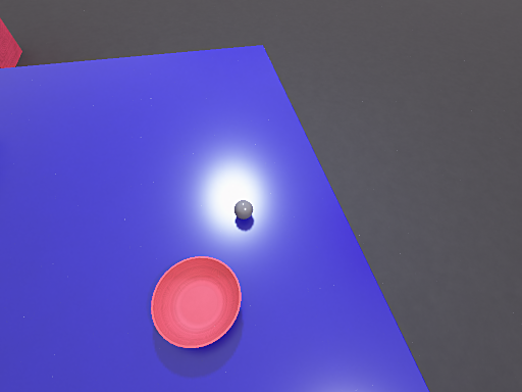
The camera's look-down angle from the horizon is 55 degrees.
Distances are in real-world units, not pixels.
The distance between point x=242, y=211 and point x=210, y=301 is 0.175 m.
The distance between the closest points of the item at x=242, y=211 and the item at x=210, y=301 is 0.105 m.
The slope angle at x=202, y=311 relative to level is 0 degrees.
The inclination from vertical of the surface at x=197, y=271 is 45 degrees.
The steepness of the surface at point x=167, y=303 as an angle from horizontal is 42 degrees.
